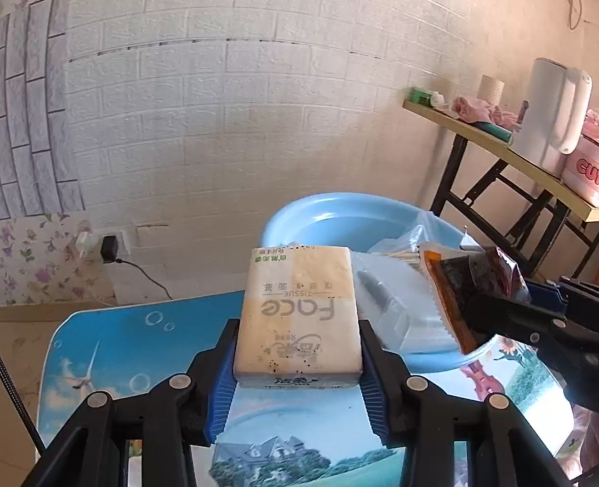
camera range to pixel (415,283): 8.0 inches
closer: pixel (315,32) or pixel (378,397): Pixel (378,397)
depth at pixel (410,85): 27.0 inches
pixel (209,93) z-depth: 22.3 inches
